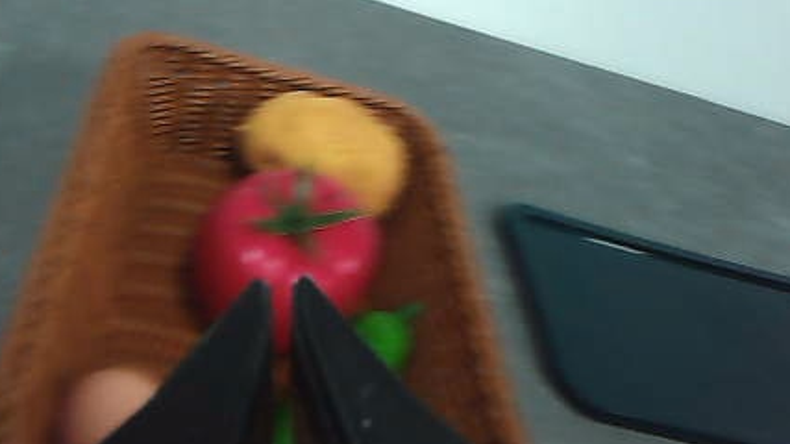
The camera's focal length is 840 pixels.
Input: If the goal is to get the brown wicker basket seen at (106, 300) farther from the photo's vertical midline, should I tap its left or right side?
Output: right
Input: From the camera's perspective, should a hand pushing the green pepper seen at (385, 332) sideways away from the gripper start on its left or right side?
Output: left
